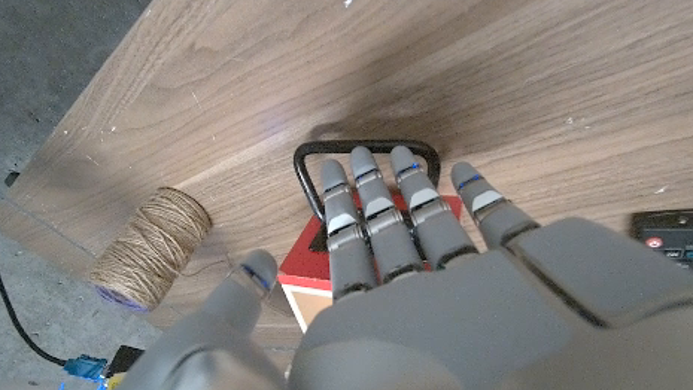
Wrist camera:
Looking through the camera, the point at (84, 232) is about 0.548 m away.
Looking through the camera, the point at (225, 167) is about 0.310 m away.
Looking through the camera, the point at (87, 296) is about 0.782 m away.
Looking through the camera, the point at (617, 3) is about 0.138 m away.
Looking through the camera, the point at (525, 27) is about 0.156 m away.
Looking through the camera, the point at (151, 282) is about 0.324 m away.
